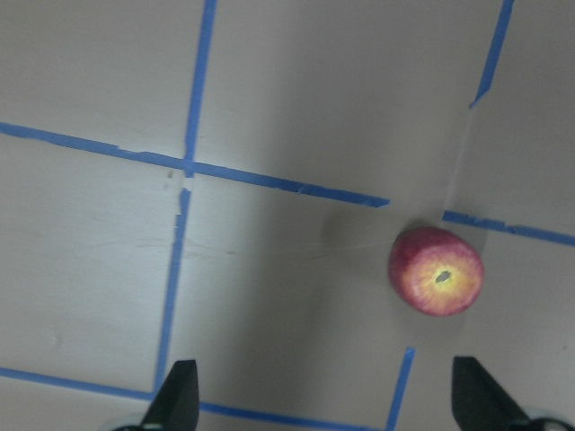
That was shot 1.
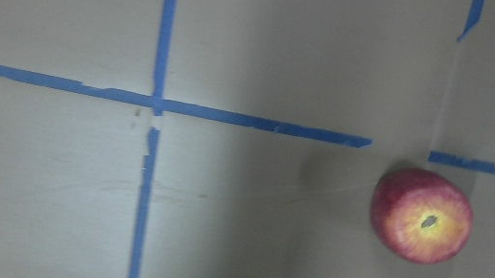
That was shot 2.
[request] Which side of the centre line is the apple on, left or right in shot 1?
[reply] Right
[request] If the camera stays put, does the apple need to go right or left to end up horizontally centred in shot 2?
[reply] Left
